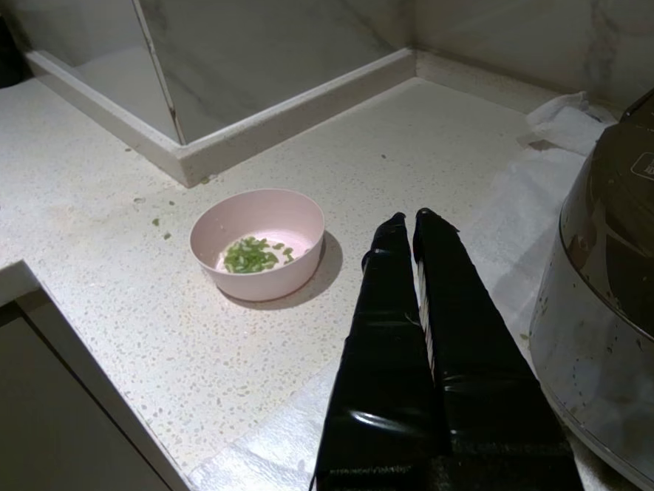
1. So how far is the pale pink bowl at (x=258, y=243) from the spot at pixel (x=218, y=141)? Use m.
About 0.160 m.
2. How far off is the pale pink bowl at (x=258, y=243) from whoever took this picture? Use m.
About 0.474 m.
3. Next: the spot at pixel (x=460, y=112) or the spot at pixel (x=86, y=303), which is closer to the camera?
The spot at pixel (x=86, y=303).
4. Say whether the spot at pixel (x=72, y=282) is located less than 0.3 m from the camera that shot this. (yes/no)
No.
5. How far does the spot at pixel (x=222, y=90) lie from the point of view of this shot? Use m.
About 0.554 m.
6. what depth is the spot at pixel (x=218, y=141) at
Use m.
About 0.565 m.
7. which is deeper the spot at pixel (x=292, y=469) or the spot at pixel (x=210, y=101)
The spot at pixel (x=210, y=101).
